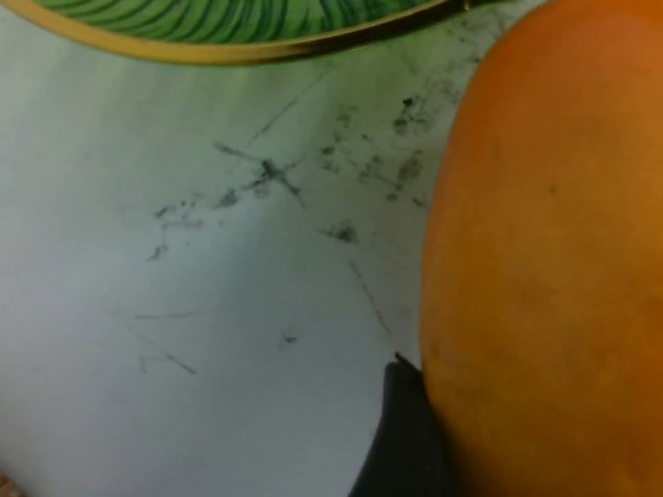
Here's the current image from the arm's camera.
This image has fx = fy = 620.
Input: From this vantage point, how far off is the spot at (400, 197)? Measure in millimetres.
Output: Along the camera's viewing axis, the spot at (400, 197) is 127 mm out.
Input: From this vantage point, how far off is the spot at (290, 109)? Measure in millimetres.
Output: Along the camera's viewing axis, the spot at (290, 109) is 132 mm out.
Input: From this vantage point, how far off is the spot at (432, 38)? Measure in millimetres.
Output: Along the camera's viewing axis, the spot at (432, 38) is 126 mm out.
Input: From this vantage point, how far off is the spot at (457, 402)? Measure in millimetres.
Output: Along the camera's viewing axis, the spot at (457, 402) is 92 mm out.
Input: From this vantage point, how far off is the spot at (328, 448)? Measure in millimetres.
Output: Along the camera's viewing axis, the spot at (328, 448) is 129 mm out.
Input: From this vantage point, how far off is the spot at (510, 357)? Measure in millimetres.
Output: Along the camera's viewing axis, the spot at (510, 357) is 85 mm out.
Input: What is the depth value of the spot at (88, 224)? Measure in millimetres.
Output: The range from the camera to the spot at (88, 224) is 140 mm.
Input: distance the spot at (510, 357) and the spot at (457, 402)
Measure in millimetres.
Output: The Euclidean distance from the spot at (510, 357) to the spot at (457, 402) measures 12 mm.
